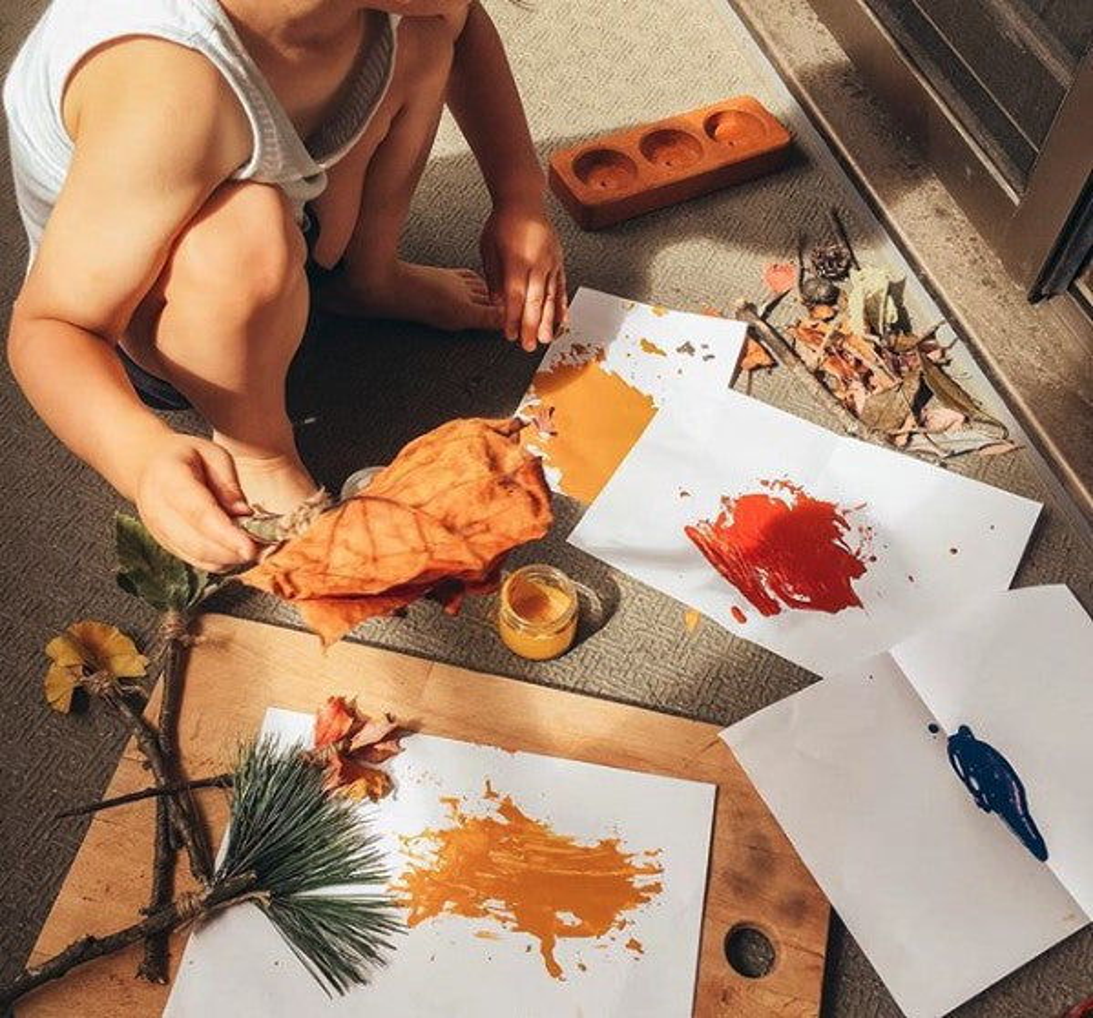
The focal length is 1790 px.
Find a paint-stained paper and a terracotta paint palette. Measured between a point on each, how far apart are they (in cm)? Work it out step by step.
Paint-stained paper: pixel (800, 529), depth ≈ 105.7 cm
Terracotta paint palette: pixel (668, 161), depth ≈ 124.6 cm
Gap in the image plane ≈ 26.2 cm
Depth gap = 124.6 - 105.7 = 18.9 cm
Distance = √(gap in the image plane² + depth gap²) = √(26.2² + 18.9²) = 32.3 cm
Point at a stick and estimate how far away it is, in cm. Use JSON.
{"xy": [163, 805], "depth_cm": 94.5}
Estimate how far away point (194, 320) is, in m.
0.927
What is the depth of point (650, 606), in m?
1.045
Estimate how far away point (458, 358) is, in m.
1.148
